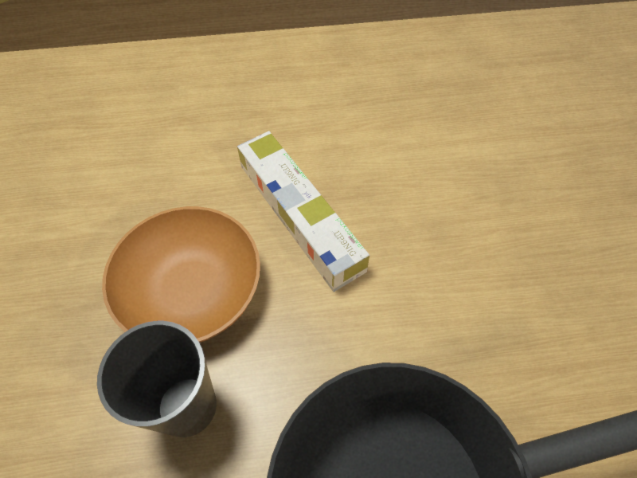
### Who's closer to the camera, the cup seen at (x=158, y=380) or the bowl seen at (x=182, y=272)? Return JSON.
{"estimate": "cup"}

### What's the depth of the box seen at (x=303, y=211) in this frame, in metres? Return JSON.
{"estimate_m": 0.49}

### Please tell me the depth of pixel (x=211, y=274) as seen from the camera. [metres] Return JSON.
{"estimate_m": 0.49}

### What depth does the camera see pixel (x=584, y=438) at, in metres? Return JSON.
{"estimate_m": 0.32}

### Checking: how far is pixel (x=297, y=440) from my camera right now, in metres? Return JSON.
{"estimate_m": 0.39}

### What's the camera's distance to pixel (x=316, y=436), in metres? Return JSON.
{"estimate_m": 0.41}

